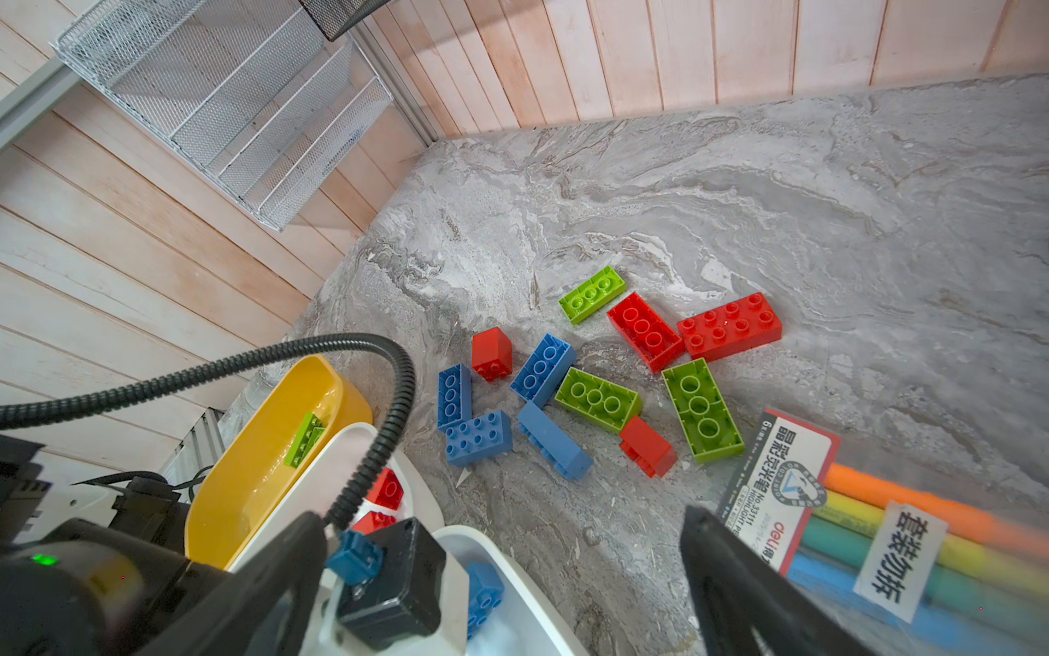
Report the vector from the camera to the white label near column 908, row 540 as three numbers in m, with axes x right, y down, z forward.
=> 0.207, 0.104, 0.185
